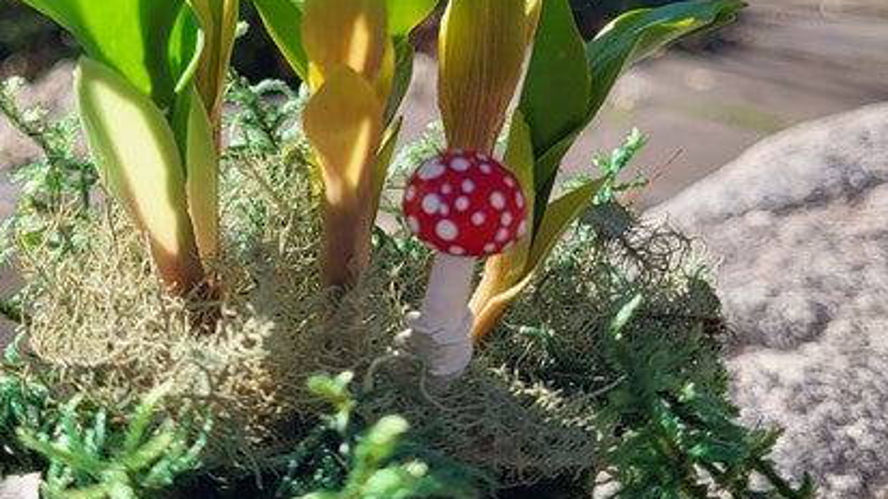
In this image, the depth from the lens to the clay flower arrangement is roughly thirty-one centimetres.
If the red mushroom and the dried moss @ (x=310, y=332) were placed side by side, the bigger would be the dried moss.
